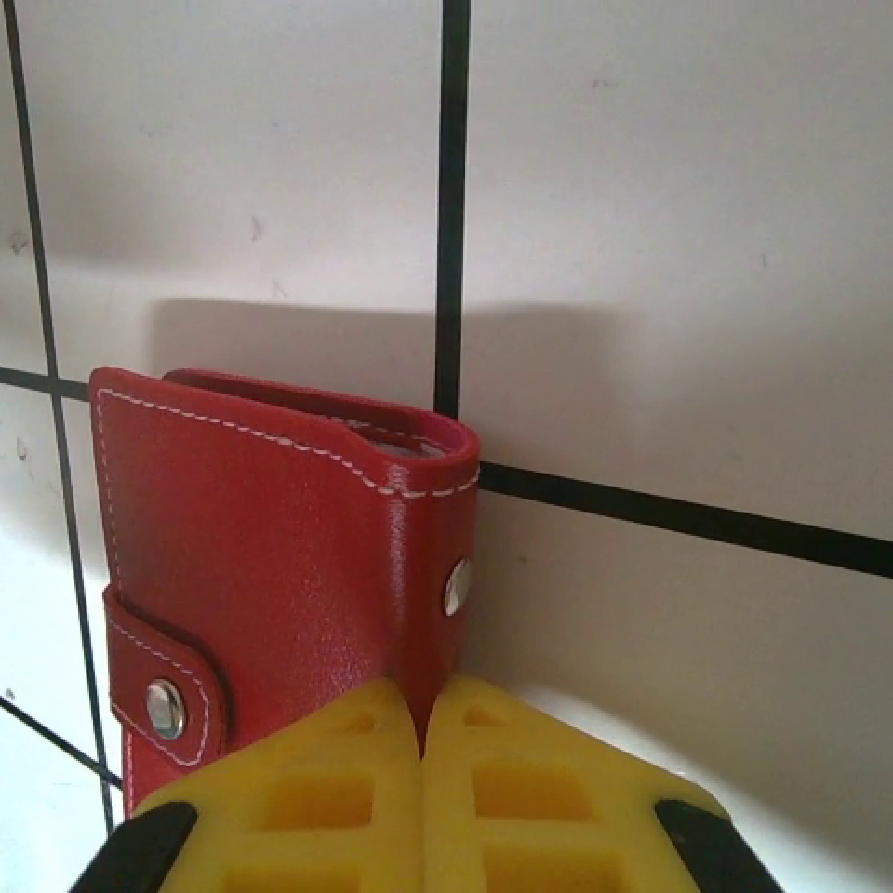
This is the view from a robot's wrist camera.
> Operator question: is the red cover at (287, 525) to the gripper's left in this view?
Yes.
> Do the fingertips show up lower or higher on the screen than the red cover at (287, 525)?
Lower.
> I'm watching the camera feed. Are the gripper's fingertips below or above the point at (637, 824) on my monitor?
Above.
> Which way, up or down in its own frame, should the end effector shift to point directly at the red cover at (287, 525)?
Up.
